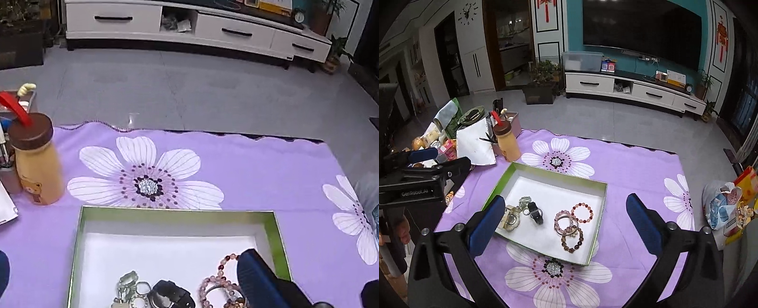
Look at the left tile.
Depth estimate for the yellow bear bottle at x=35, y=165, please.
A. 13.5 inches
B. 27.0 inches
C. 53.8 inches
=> A
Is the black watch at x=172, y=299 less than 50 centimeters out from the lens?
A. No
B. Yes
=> B
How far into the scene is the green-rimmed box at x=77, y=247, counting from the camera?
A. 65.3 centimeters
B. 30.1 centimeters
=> B
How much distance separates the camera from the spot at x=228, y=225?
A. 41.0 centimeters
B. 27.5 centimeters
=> A
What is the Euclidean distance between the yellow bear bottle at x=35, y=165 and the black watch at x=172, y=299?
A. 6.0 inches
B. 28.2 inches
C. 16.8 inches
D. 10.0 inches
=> D
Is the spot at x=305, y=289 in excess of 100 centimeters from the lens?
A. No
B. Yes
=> A
